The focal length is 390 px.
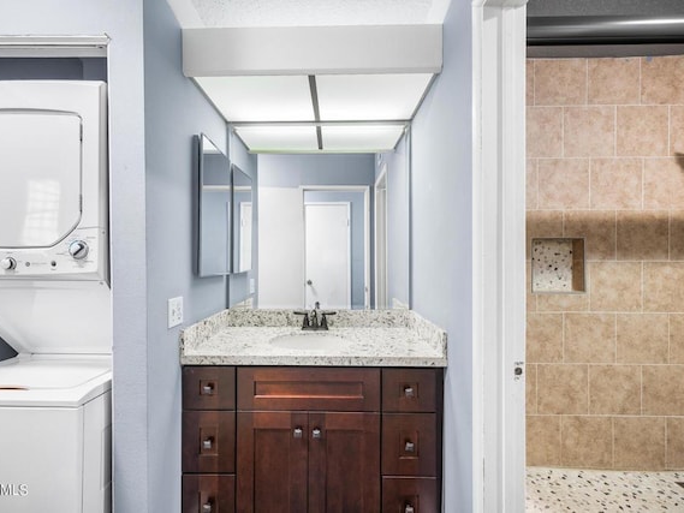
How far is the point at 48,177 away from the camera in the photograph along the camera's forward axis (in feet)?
4.33

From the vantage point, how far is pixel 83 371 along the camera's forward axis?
1487 millimetres

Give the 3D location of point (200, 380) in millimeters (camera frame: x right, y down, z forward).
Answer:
(-615, 536, 1687)

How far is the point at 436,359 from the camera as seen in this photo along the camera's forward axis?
5.48ft

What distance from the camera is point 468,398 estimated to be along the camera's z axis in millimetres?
1410

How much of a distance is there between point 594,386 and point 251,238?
219 cm

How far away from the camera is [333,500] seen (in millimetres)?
1687

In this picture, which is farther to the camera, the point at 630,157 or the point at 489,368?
the point at 630,157

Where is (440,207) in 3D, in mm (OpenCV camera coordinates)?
(427, -214, 1735)

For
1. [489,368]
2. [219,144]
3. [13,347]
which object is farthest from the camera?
[219,144]

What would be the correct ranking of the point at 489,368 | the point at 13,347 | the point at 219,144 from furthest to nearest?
1. the point at 219,144
2. the point at 13,347
3. the point at 489,368

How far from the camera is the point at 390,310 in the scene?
2.33m

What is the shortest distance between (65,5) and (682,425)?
141 inches

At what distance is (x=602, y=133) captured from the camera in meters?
2.34

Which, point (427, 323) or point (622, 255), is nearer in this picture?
point (427, 323)

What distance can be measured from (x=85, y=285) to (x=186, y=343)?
0.47m

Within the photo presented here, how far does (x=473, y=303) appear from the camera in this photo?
1357 mm

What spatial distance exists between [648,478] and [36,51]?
3.61 meters

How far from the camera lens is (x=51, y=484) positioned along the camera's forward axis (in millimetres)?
1238

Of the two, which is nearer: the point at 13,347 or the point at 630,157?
the point at 13,347

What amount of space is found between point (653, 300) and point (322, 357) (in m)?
1.99

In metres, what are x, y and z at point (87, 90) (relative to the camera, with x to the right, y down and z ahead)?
(-0.88, -0.57, 1.34)

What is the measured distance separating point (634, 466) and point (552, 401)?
1.92ft
